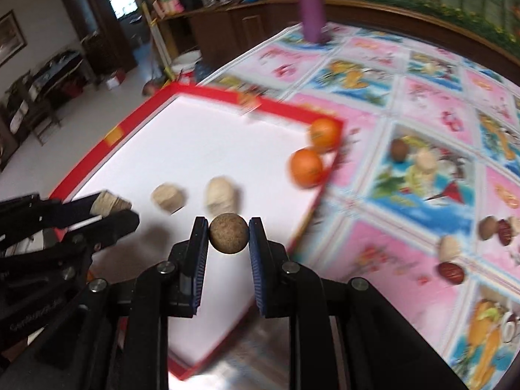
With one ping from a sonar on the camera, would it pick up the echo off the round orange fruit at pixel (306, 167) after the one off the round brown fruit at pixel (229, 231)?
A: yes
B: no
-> A: yes
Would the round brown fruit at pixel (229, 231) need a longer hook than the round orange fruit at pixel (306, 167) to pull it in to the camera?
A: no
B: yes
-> A: no
